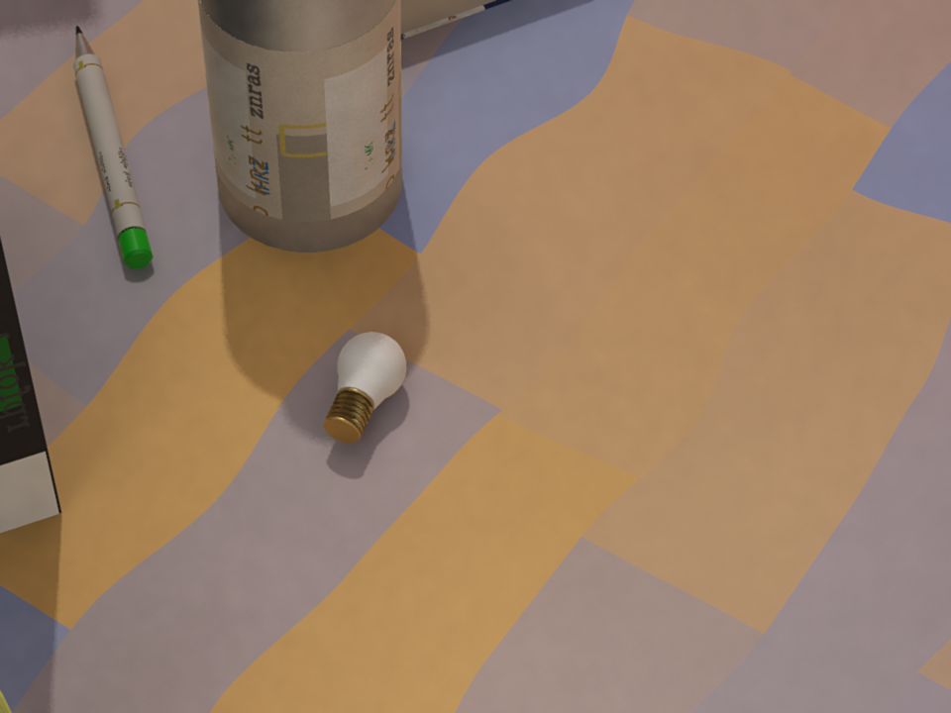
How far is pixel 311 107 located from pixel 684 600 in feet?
0.586

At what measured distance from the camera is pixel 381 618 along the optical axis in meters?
0.660

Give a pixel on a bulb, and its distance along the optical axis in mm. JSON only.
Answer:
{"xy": [364, 382], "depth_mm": 689}

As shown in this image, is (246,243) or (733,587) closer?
(733,587)

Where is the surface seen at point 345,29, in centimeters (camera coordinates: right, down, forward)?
(-3.7, -9.3, 66.7)

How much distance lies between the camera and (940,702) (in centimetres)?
64.7

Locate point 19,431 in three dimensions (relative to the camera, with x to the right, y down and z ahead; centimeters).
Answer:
(-12.4, 2.0, 64.2)

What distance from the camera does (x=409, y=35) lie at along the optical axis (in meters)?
0.797

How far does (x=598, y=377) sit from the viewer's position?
71.2 cm

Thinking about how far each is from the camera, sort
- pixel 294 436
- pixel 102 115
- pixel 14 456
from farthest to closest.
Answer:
pixel 102 115, pixel 294 436, pixel 14 456

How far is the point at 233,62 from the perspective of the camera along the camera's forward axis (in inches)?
26.80

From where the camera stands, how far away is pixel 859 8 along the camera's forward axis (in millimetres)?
810

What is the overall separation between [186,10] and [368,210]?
0.391 ft

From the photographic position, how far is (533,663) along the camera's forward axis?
2.140 feet

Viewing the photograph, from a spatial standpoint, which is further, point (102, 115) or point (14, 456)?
point (102, 115)

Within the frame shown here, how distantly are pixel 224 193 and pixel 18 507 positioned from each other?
12.9 centimetres

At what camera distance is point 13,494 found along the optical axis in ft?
2.173

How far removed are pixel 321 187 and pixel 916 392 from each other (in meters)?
0.191
